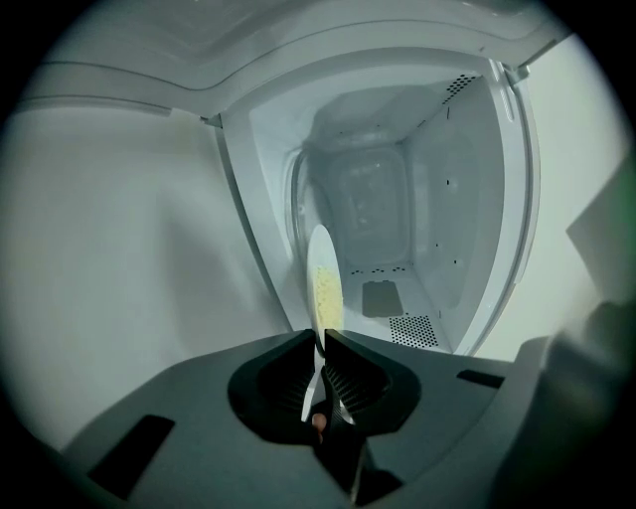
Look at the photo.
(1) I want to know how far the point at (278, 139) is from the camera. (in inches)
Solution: Roughly 4.6 in.
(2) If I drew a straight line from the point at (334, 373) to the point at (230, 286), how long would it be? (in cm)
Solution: Close to 10.6 cm.
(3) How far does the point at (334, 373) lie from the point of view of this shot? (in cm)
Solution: Estimated at 8.7 cm.
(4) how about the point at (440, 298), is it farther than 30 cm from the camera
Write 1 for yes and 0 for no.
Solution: 0
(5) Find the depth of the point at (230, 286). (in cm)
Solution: 11.6 cm.
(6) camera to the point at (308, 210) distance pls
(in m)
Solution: The depth is 0.183 m.
